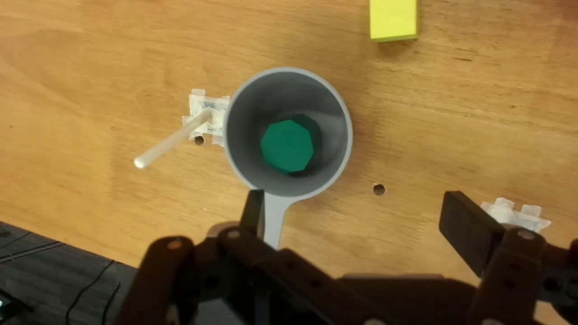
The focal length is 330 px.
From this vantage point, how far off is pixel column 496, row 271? Around 8.9 cm.
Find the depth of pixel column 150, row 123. Around 29.7 cm.
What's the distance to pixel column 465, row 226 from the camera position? Around 13.8 cm.
